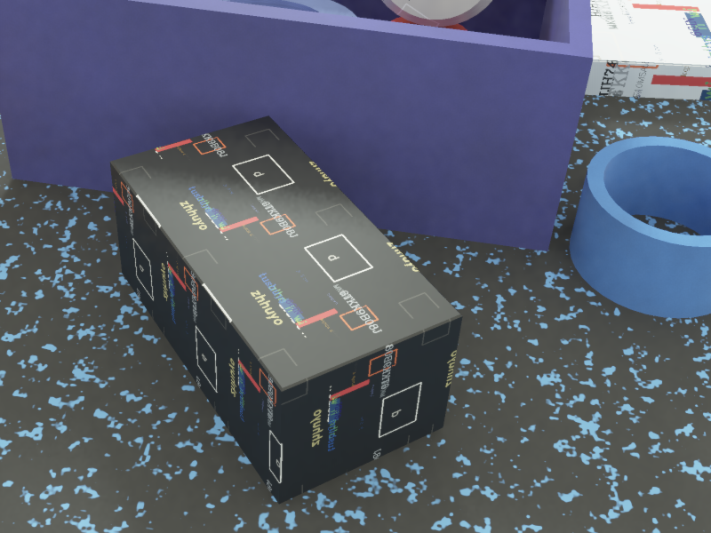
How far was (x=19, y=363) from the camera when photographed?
50.4cm

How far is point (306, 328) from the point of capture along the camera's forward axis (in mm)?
431

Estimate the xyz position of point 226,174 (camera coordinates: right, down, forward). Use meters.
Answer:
(-0.060, -0.043, 0.503)

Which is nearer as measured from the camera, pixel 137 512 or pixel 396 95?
pixel 137 512

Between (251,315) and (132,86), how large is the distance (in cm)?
18.0

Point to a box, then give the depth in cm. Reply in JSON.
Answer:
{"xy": [283, 303], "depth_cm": 44.1}

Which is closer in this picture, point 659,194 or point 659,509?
point 659,509

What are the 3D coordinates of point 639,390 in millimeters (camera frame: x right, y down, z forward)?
(135, 59, 515)

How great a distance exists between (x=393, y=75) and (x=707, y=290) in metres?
0.191

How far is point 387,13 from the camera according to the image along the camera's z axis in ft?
2.354

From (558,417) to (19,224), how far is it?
0.299 meters

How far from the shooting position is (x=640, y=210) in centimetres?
61.5

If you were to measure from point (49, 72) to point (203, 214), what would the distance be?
141 millimetres

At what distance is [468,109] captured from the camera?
1.760 ft

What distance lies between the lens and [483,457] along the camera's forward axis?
47.9cm

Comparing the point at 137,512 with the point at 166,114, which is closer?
the point at 137,512

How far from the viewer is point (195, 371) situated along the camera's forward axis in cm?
49.5

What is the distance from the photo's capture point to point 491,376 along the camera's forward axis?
0.516m
